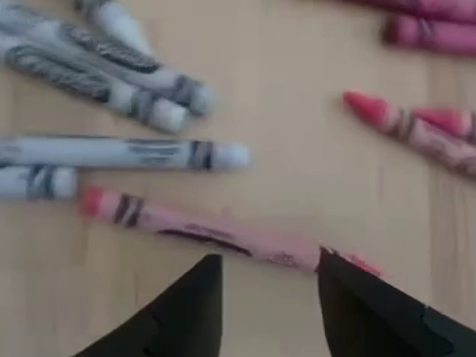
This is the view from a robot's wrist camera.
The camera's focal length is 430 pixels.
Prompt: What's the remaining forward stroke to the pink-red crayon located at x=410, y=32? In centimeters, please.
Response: about 4.9 cm

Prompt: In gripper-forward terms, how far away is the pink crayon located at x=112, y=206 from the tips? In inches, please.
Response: about 0.6 in

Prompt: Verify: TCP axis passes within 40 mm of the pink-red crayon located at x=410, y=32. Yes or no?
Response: no

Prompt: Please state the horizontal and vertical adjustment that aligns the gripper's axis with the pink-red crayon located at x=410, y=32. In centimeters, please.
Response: right by 4.5 cm, up by 5.6 cm

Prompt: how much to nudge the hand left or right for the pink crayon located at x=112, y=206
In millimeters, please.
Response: left by 45 mm

